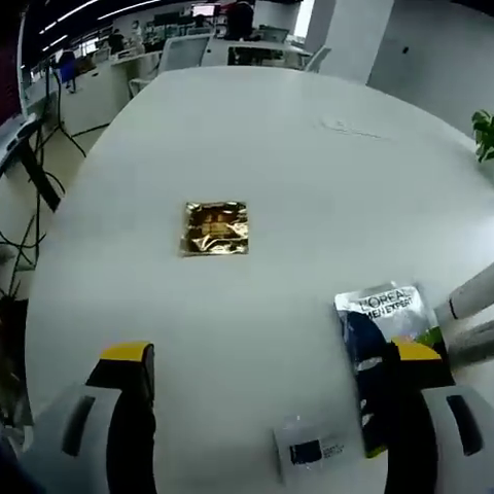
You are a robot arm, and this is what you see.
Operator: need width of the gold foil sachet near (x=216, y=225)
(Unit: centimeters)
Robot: 6.1
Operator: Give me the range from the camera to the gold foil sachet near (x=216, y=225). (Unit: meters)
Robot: 0.206
